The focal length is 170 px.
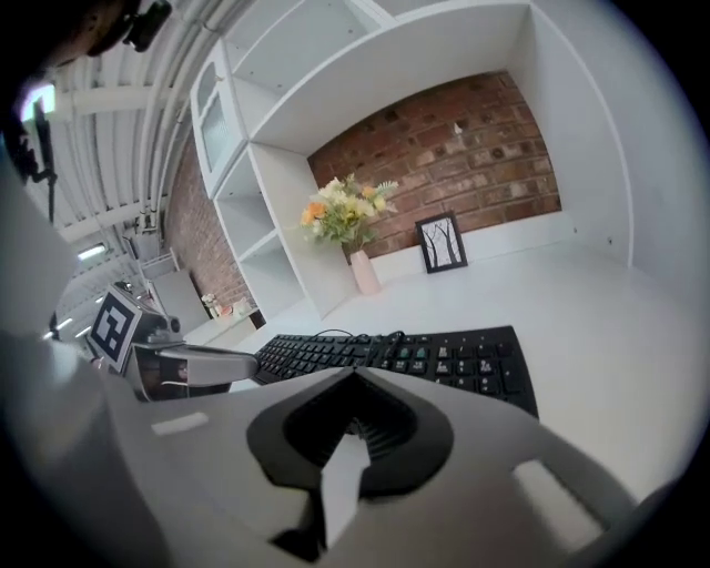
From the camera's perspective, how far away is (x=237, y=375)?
134 mm

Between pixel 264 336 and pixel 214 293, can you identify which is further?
pixel 214 293

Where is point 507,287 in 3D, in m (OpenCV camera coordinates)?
(0.268, 0.007, 0.239)

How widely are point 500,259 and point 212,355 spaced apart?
56.6 cm

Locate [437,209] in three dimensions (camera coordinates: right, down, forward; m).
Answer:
(0.253, -0.233, 0.468)

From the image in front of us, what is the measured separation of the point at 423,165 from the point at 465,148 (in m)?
0.14

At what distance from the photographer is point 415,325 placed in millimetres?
262

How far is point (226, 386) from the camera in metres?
0.14

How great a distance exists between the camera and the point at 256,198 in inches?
22.38

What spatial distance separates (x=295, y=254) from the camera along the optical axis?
0.39 meters

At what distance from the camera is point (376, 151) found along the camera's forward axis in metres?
0.46

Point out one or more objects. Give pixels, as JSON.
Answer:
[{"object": "keyboard", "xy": [421, 357]}]

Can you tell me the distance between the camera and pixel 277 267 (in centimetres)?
61.9

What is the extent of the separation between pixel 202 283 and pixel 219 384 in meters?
2.21

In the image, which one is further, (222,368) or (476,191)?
(476,191)

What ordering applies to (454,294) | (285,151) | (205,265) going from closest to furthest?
(454,294)
(285,151)
(205,265)

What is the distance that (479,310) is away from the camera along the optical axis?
0.23 metres

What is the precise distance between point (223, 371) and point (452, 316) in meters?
0.30
